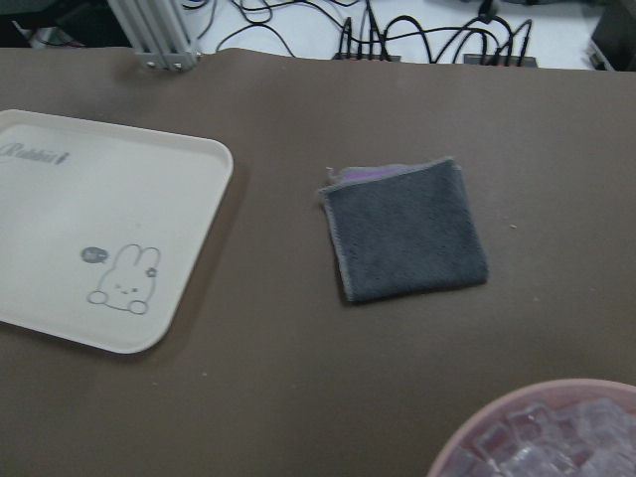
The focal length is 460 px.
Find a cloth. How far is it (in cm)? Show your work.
Pixel: (400, 223)
Edge pixels: (332, 238), (471, 217)
Size in pixels = √((471 - 332)² + (238 - 217)²) = 141 px
Actual size ≈ 12.3 cm
Depth = focal length · actual size / size in pixels = 460 · 12.3 / 141 = 40.1 cm
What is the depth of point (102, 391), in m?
0.380
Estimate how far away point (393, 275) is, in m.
0.385
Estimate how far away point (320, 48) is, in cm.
66.9
